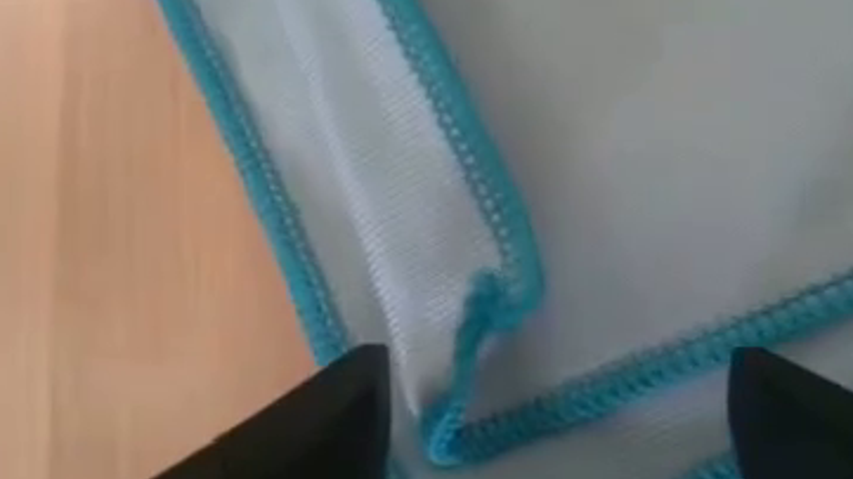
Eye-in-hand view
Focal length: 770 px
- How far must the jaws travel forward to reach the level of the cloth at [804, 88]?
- 17mm
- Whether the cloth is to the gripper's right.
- yes
